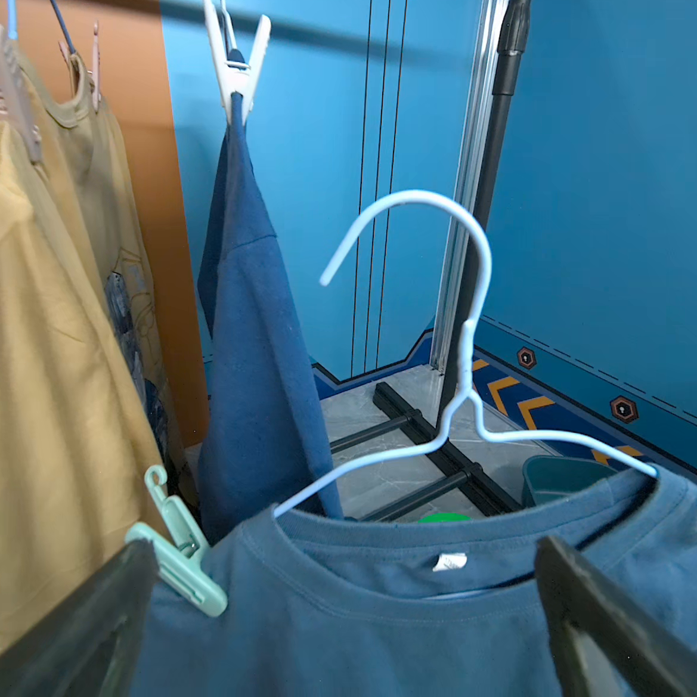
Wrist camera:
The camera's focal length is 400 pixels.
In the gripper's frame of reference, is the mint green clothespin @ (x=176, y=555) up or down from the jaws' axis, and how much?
Go 9.2 cm down.
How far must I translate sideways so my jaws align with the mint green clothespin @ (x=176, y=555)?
About 8.4 cm left.
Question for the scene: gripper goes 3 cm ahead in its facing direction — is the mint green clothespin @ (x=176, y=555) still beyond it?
Yes.
